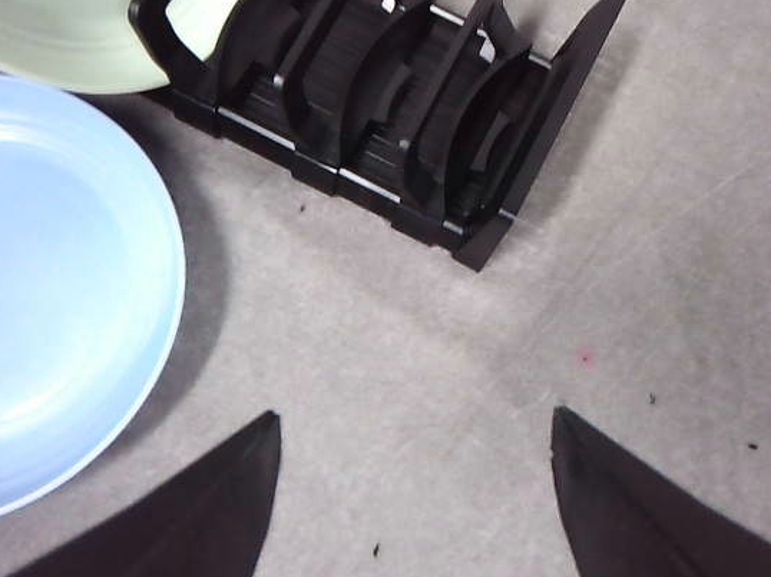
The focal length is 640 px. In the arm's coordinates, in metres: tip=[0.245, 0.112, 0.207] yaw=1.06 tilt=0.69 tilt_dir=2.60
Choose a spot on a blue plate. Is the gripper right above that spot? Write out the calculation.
Blue plate: pixel (65, 284)
Spot straight below the gripper: (403, 464)
Offset right in the picture: about -0.156 m
Offset up in the picture: about 0.078 m
Picture right, in the arm's axes = (cos(yaw), sin(yaw)) = (cos(1.06), sin(1.06)) = (0.489, 0.872)
Picture up, in the arm's axes = (-sin(yaw), cos(yaw)) = (-0.872, 0.489)
Move = offset right * picture right + offset up * picture up = -0.156 * (0.489, 0.872) + 0.078 * (-0.872, 0.489) = (-0.144, -0.098) m
Goal = tip + move = (0.245, 0.112) + (-0.144, -0.098) = (0.101, 0.014) m
Distance to move = sqrt((-0.144)^2 + (-0.098)^2) = 0.174 m
Lined up (within 0.02 m)? 0.174 >= 0.02, so no
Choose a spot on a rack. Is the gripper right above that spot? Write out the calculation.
Rack: pixel (419, 112)
Spot straight below the gripper: (403, 464)
Offset right in the picture: about 0.003 m
Offset up in the picture: about 0.131 m
Picture right, in the arm's axes = (cos(yaw), sin(yaw)) = (cos(1.06), sin(1.06)) = (0.489, 0.872)
Picture up, in the arm's axes = (-sin(yaw), cos(yaw)) = (-0.872, 0.489)
Move = offset right * picture right + offset up * picture up = 0.003 * (0.489, 0.872) + 0.131 * (-0.872, 0.489) = (-0.113, 0.067) m
Goal = tip + move = (0.245, 0.112) + (-0.113, 0.067) = (0.132, 0.179) m
Distance to move = sqrt((-0.113)^2 + 0.067^2) = 0.131 m
Lined up (within 0.02 m)? 0.131 >= 0.02, so no
